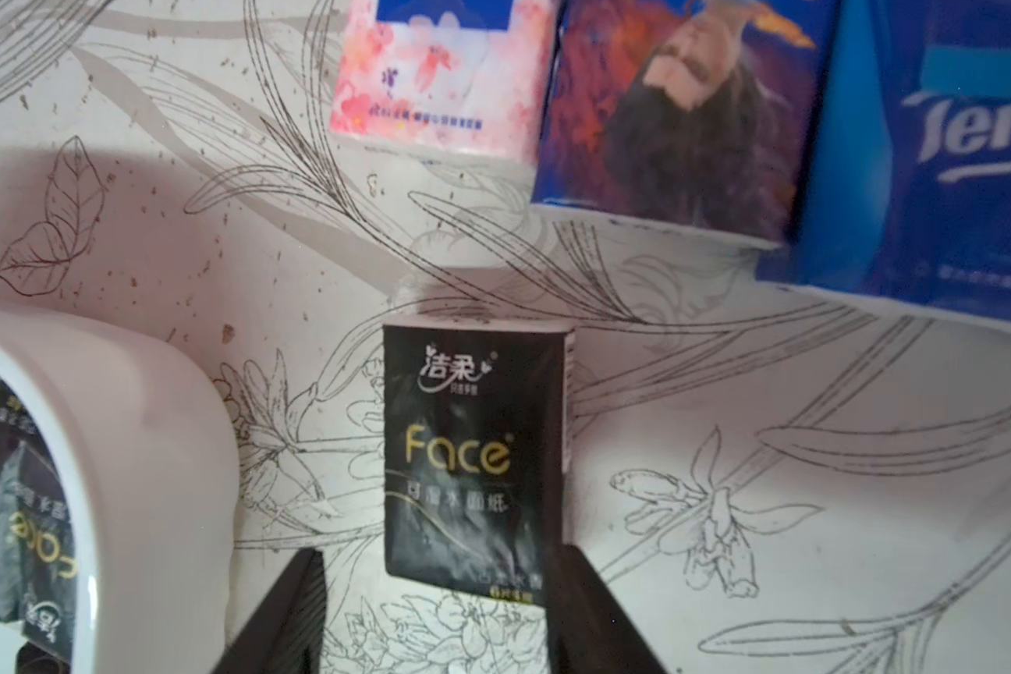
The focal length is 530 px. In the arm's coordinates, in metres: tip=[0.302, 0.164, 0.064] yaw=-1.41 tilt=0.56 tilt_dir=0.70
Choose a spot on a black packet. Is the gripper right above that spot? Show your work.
Black packet: pixel (477, 377)
Spot straight below the gripper: (482, 507)
Error right in the picture: about -0.001 m
Error up in the picture: about 0.029 m
Picture right, in the arm's axes = (cos(yaw), sin(yaw)) = (cos(-1.41), sin(-1.41)) = (0.160, -0.987)
Picture up, in the arm's axes = (-sin(yaw), cos(yaw)) = (0.987, 0.160)
Move = error right * picture right + error up * picture up = -0.001 * (0.160, -0.987) + 0.029 * (0.987, 0.160) = (0.028, 0.006) m
Goal = tip + move = (0.302, 0.164) + (0.028, 0.006) = (0.330, 0.170) m
Distance to move = sqrt(0.028^2 + 0.006^2) = 0.029 m
Lined up (within 0.02 m)? 0.029 >= 0.02, so no
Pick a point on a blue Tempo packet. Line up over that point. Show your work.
Blue Tempo packet: pixel (1007, 104)
Spot straight below the gripper: (482, 507)
Error right in the picture: about 0.094 m
Error up in the picture: about 0.079 m
Picture right, in the arm's axes = (cos(yaw), sin(yaw)) = (cos(-1.41), sin(-1.41)) = (0.160, -0.987)
Picture up, in the arm's axes = (-sin(yaw), cos(yaw)) = (0.987, 0.160)
Move = error right * picture right + error up * picture up = 0.094 * (0.160, -0.987) + 0.079 * (0.987, 0.160) = (0.093, -0.080) m
Goal = tip + move = (0.302, 0.164) + (0.093, -0.080) = (0.395, 0.084) m
Distance to move = sqrt(0.093^2 + (-0.080)^2) = 0.123 m
Already lined up (within 0.02 m)? 0.123 >= 0.02, so no
